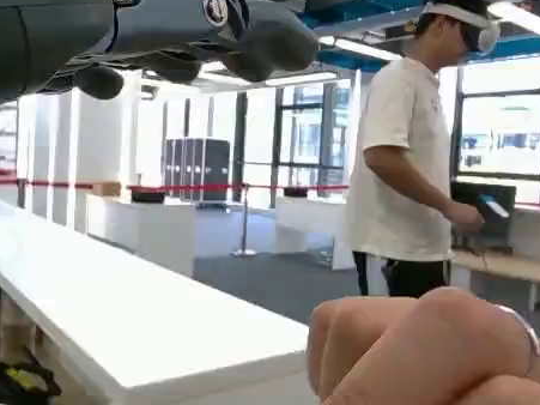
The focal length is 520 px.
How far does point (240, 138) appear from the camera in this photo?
521.2 centimetres

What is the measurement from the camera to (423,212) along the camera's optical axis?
5.512ft

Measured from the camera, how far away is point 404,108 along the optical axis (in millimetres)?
1636

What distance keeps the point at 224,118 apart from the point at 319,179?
1131mm

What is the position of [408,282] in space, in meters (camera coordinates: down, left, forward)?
(0.251, -0.430, 1.728)

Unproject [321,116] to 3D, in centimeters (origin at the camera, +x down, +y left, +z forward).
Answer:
(-86.2, -49.4, 528.4)

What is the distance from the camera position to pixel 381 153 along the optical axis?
5.303ft

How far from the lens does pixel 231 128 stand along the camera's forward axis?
5.196 meters

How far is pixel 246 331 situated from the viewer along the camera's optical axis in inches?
17.47

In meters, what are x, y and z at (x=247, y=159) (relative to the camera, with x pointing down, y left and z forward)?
(-0.432, 0.246, 5.235)

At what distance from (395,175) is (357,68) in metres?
3.934

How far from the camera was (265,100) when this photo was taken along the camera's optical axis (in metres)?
5.224

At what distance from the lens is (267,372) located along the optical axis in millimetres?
387

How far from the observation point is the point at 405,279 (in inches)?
68.16

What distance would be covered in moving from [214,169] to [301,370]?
4833 millimetres
